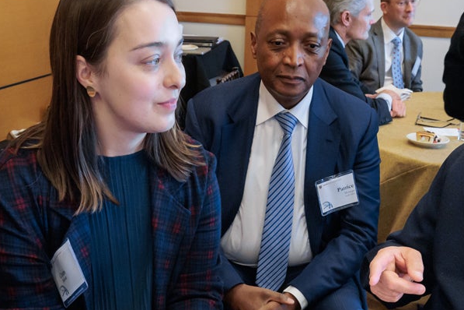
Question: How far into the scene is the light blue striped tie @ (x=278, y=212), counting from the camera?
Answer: ~177 cm

